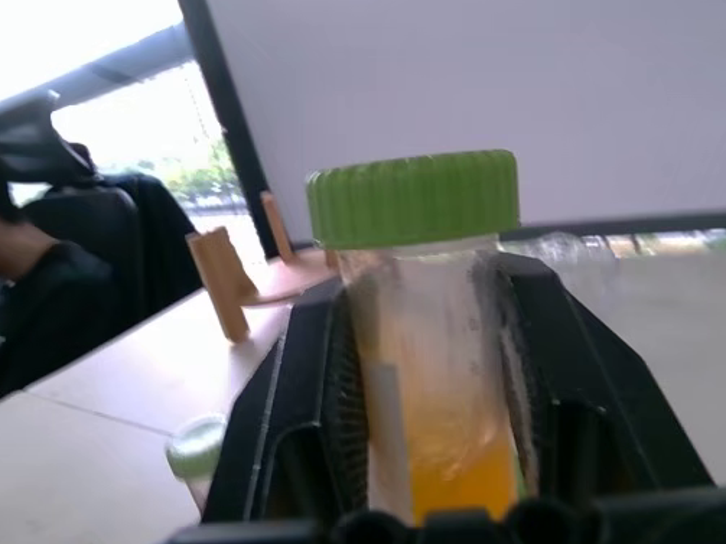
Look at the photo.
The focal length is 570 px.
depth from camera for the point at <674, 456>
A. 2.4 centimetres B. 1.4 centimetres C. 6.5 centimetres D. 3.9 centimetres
C
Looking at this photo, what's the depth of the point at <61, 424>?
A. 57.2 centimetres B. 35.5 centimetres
A
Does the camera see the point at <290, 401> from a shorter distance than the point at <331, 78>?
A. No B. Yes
B
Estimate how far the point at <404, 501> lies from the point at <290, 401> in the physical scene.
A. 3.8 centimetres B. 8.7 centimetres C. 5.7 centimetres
A
